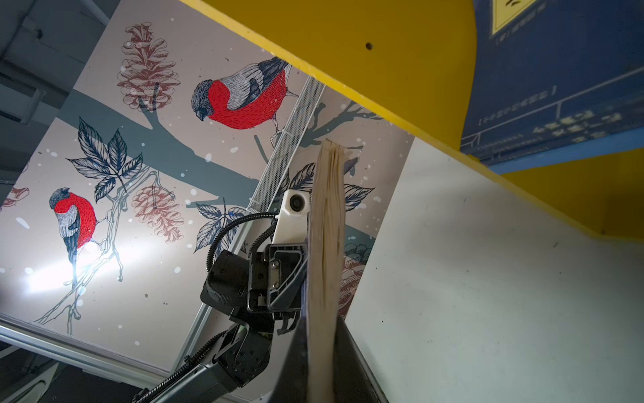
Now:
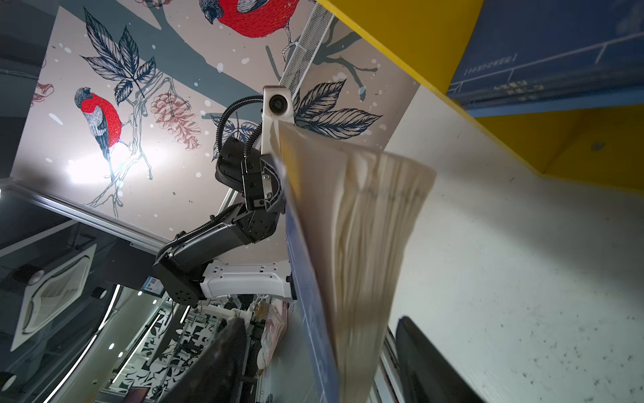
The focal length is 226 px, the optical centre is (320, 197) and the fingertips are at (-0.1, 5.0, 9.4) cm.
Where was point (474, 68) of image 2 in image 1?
[492, 115]
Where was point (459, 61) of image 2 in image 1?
[466, 114]
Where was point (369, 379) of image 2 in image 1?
out of view
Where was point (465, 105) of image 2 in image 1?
[487, 160]
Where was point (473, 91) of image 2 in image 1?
[500, 140]
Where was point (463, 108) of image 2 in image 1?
[485, 165]
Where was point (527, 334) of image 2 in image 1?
out of view
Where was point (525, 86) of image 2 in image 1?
[588, 119]
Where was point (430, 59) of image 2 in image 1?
[434, 115]
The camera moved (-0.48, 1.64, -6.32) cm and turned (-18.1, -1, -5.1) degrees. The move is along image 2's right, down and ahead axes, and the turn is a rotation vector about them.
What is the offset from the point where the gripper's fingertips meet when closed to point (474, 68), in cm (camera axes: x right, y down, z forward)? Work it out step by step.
Match in image 1: (492, 115)
Lens distortion: small
Corrected for the turn = (492, 115) rotated by (18.1, 1, 5.1) degrees = (542, 39)
Parallax in x = 542 - 474 = 68 px
Pixels from centre = 542 - 320 = 222 px
Depth = (focal length · move right - pixels from centre · move ahead) / parallax = (226 · (-0.48) - 222 · (-6.32)) / 68 = (-108.48 - (-1403.04)) / 68 = 1294.56 / 68 = 19.0 cm
Right of the camera ≈ 13.0 cm
Down from the camera ≈ -10.2 cm
Offset = (right, down, depth) - fingertips = (13.0, -10.2, 19.0) - (-0.1, 5.0, 9.4) = (13.1, -15.2, 9.6) cm
Between the fingers? no
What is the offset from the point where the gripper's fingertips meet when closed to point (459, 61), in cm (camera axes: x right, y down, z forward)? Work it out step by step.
Match in image 1: (466, 114)
Lens distortion: small
Corrected for the turn = (466, 114) rotated by (18.1, 1, 5.1) degrees = (511, 35)
Parallax in x = 511 - 459 = 52 px
Pixels from centre = 511 - 320 = 191 px
Depth = (focal length · move right - pixels from centre · move ahead) / parallax = (226 · (-0.48) - 191 · (-6.32)) / 52 = (-108.48 - (-1207.12)) / 52 = 1098.64 / 52 = 21.1 cm
Right of the camera ≈ 12.9 cm
Down from the camera ≈ -11.9 cm
Offset = (right, down, depth) - fingertips = (12.9, -11.9, 21.1) - (-0.1, 5.0, 9.4) = (13.0, -16.9, 11.7) cm
Between the fingers? no
